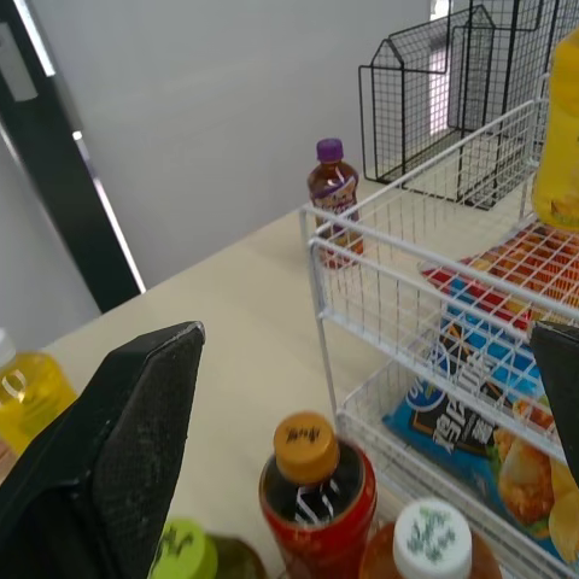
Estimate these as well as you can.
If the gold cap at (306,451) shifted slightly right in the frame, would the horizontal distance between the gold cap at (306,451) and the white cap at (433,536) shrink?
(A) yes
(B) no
A
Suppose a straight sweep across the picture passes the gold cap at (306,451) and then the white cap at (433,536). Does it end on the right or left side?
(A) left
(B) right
B
